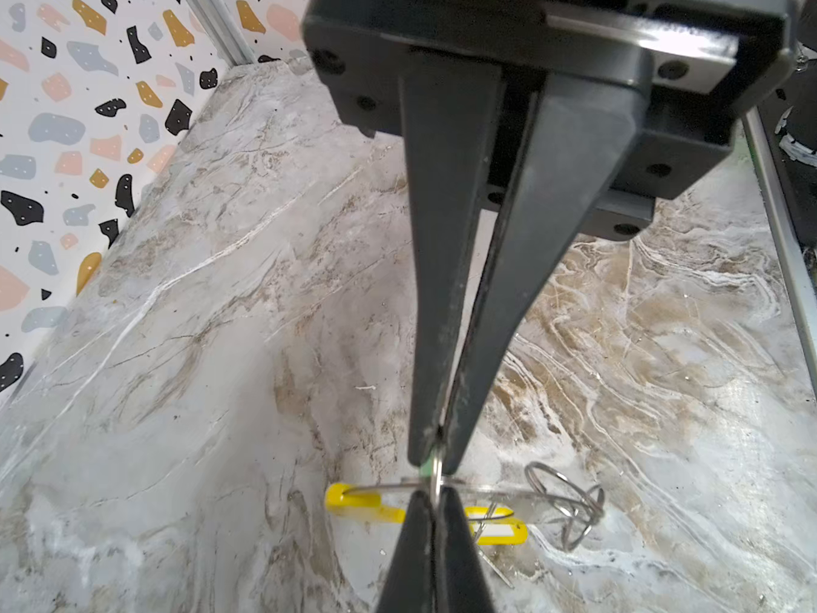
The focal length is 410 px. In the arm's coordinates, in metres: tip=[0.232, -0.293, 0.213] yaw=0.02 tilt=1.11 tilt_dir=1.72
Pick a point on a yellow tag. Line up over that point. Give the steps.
Yellow tag: pixel (498, 529)
Where the gripper would land: (504, 569)
Error right in the picture ~ -0.002 m
Error up in the picture ~ 0.020 m
Picture right, in the arm's axes = (cos(yaw), sin(yaw)) = (cos(0.02), sin(0.02)) = (1.000, 0.020)
Picture up, in the arm's axes = (-sin(yaw), cos(yaw)) = (-0.020, 1.000)
Move = error right * picture right + error up * picture up = -0.002 * (1.000, 0.020) + 0.020 * (-0.020, 1.000) = (-0.002, 0.020) m
New position = tip + move = (0.232, -0.293) + (-0.002, 0.020) = (0.230, -0.273) m
Distance to move = sqrt((-0.002)**2 + 0.020**2) = 0.02010 m
Lined up already (within 0.02 m)? 0.02010 >= 0.02, so no
